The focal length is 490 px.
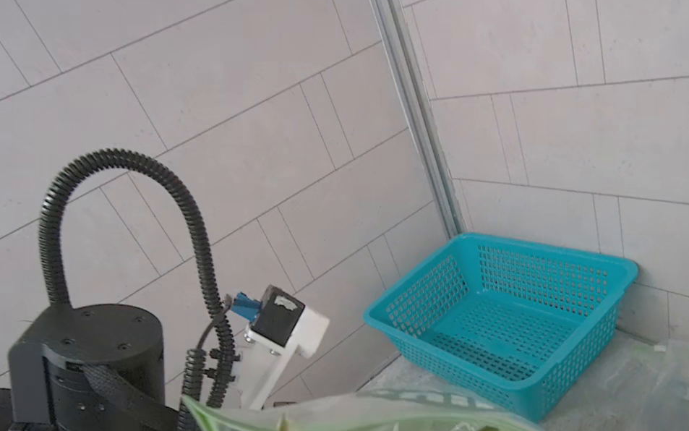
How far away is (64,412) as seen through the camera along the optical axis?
0.922 ft

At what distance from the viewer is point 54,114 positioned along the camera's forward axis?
663 mm

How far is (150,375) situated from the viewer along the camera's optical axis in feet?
0.970

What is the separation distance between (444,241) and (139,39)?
0.552m

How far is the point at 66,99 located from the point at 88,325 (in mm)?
449

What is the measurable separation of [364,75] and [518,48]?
0.883 ft

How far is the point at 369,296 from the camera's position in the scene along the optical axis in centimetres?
87.2

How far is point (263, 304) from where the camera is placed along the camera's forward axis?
35.4 centimetres

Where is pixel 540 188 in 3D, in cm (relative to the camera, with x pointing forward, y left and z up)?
(67.8, -27.9, 3.4)

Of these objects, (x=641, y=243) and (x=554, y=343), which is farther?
(x=554, y=343)

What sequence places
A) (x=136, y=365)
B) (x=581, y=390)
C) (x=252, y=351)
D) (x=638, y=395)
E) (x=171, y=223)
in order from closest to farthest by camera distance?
(x=136, y=365)
(x=252, y=351)
(x=638, y=395)
(x=581, y=390)
(x=171, y=223)

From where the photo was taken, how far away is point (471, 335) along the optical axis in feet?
2.560

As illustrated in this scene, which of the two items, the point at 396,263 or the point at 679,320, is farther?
the point at 396,263

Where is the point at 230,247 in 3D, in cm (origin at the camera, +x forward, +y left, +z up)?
(76.4, 16.7, -5.2)

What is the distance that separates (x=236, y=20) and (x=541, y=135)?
43.4 cm

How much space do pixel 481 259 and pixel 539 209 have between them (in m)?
0.181

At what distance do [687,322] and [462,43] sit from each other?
1.492 ft

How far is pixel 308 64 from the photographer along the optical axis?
30.82 inches

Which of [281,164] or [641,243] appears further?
[281,164]

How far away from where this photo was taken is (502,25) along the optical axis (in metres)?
0.630

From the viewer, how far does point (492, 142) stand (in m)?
0.724

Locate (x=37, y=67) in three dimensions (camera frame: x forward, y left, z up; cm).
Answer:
(65.3, 34.6, 14.9)

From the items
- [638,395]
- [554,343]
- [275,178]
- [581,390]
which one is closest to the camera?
[638,395]
